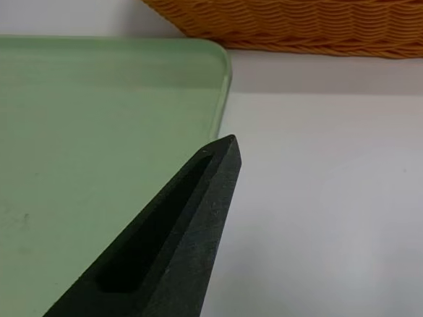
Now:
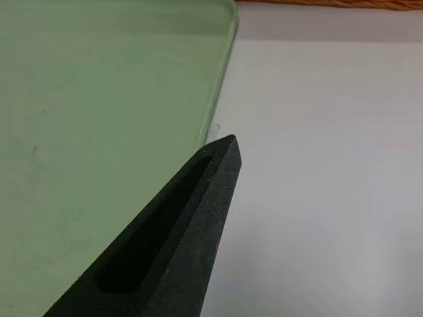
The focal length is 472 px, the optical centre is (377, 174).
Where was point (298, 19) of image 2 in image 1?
[292, 69]
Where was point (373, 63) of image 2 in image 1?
[368, 118]
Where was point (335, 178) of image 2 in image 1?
[328, 247]
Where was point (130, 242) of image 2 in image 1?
on the gripper
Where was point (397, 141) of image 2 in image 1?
[391, 205]
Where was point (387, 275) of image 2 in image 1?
out of view
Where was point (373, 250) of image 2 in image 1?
out of view
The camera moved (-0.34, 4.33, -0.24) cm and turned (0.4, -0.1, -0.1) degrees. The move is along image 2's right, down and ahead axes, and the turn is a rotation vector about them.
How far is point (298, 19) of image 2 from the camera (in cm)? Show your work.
Same point in image 1: (292, 69)
Lens distortion: small
Without the rotation = (292, 69) rotated by (-0.4, 0.1, 0.1) degrees = (293, 72)
Parallax in y = 72 − 19 = 53 px
Pixels from centre = 72 − 174 = -102 px
Depth = (focal length × move down − pixels from centre × move ahead) ÷ parallax = (472 × 4.33 − (-102) × (-0.24)) ÷ 53 = (2043.76 − 24.48) ÷ 53 = 2019.28 ÷ 53 = 38.1 cm
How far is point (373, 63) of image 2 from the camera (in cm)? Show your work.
Same point in image 1: (368, 118)
Lens distortion: small
Without the rotation = (368, 118) rotated by (-0.4, 0.1, 0.1) degrees = (369, 121)
Parallax in y = 121 − 63 = 58 px
Pixels from centre = 121 − 174 = -53 px
Depth = (focal length × move down − pixels from centre × move ahead) ÷ parallax = (472 × 4.33 − (-53) × (-0.24)) ÷ 58 = (2043.76 − 12.72) ÷ 58 = 2031.04 ÷ 58 = 35.0 cm
